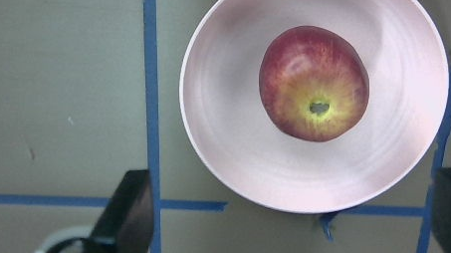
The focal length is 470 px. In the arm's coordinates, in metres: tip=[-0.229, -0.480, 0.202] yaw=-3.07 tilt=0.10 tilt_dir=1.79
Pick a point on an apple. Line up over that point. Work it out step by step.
Apple: at (314, 78)
Going straight down, the gripper lands at: (276, 63)
Error right in the image ≈ 0.023 m
Error up in the image ≈ -0.006 m
Image right, in the arm's axes = (cos(yaw), sin(yaw)) = (cos(-3.07), sin(-3.07)) = (-0.997, -0.072)
Image up, in the arm's axes = (-sin(yaw), cos(yaw)) = (0.072, -0.997)
Move = error right × image right + error up × image up = 0.023 × (-0.997, -0.072) + (-0.006) × (0.072, -0.997) = (-0.023, 0.004) m
Goal = tip + move = (-0.229, -0.480) + (-0.023, 0.004) = (-0.252, -0.476) m
Distance to move = √((-0.023)² + 0.004²) = 0.023 m
Lined up already (within 0.02 m)? 0.023 ≥ 0.02, so no
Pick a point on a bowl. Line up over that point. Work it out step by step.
Bowl: at (285, 172)
Going straight down, the gripper lands at: (276, 63)
Error right in the image ≈ 0.008 m
Error up in the image ≈ -0.109 m
Image right, in the arm's axes = (cos(yaw), sin(yaw)) = (cos(-3.07), sin(-3.07)) = (-0.997, -0.072)
Image up, in the arm's axes = (-sin(yaw), cos(yaw)) = (0.072, -0.997)
Move = error right × image right + error up × image up = 0.008 × (-0.997, -0.072) + (-0.109) × (0.072, -0.997) = (-0.016, 0.108) m
Goal = tip + move = (-0.229, -0.480) + (-0.016, 0.108) = (-0.245, -0.372) m
Distance to move = √((-0.016)² + 0.108²) = 0.109 m
Lined up already (within 0.02 m)? 0.109 ≥ 0.02, so no
